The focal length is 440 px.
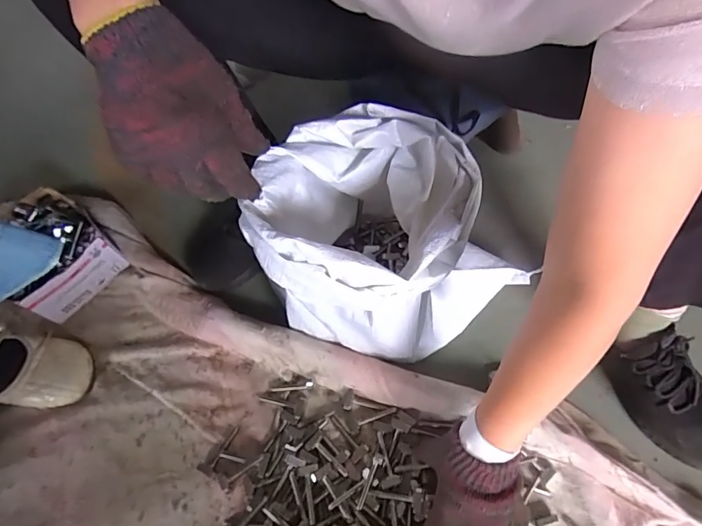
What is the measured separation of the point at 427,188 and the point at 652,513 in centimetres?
43.3

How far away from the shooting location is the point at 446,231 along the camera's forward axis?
44.2 cm

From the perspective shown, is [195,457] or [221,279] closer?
[195,457]

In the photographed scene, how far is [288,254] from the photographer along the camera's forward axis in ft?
1.36

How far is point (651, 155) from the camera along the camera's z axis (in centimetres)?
23.7

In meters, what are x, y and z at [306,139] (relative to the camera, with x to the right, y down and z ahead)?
(-0.049, -0.141, 0.510)

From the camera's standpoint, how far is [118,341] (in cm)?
65.2

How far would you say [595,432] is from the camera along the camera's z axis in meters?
0.51

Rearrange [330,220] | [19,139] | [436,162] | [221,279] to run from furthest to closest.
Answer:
[19,139] > [221,279] > [330,220] > [436,162]

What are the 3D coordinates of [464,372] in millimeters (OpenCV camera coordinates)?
(150, 143, 572)

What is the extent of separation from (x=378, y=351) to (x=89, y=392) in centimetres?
39.0

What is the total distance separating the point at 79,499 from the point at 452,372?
479 millimetres

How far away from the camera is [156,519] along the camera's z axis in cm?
53.7

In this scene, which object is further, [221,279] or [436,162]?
[221,279]

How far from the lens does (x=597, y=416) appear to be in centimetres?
51.4

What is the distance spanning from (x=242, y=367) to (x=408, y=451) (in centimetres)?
24.7

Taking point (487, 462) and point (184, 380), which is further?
point (184, 380)

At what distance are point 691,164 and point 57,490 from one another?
2.374ft

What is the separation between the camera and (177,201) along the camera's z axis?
29.50 inches

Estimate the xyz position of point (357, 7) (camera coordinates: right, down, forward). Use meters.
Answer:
(0.008, -0.243, 0.423)

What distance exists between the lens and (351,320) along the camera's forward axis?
486 millimetres

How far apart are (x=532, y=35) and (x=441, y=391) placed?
15.77 inches

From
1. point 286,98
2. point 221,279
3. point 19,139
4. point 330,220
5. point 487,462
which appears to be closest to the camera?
point 487,462
